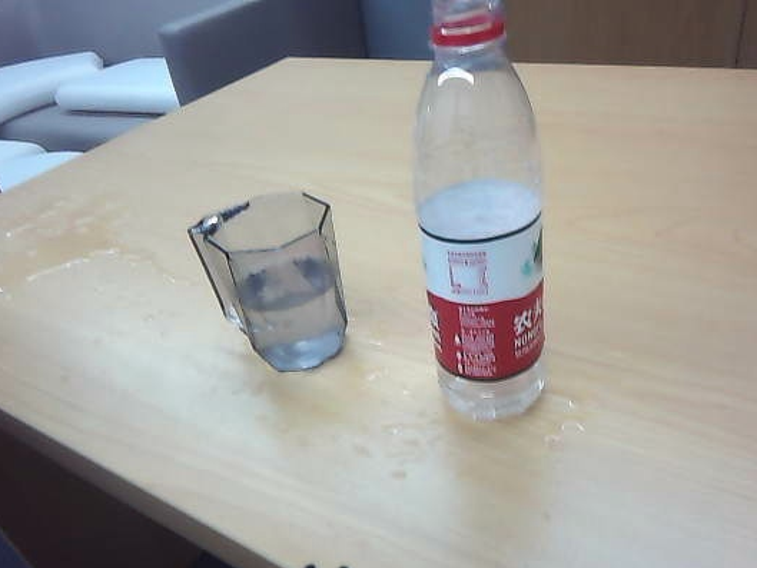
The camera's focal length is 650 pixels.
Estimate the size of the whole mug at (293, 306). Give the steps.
Physical size ≈ 12.2 cm
Opposite edges: (250, 200), (318, 365)
Size in pixels = √((318 - 250)² + (365 - 200)²) = 178 px
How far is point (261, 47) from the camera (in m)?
1.983
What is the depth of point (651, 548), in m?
0.310
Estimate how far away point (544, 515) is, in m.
0.332
